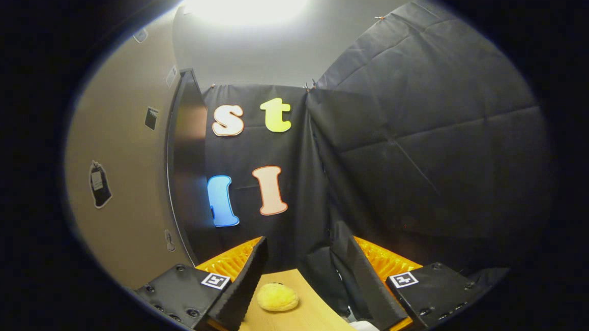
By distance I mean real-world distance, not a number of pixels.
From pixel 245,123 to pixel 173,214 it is 78 centimeters.
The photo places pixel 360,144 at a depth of 62 centimeters.
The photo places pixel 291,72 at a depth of 110 centimeters.
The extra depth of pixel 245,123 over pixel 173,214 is 66 centimeters.
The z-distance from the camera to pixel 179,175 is 32 centimeters.
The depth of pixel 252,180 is 89 centimeters.
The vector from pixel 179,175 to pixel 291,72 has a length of 119 centimeters.
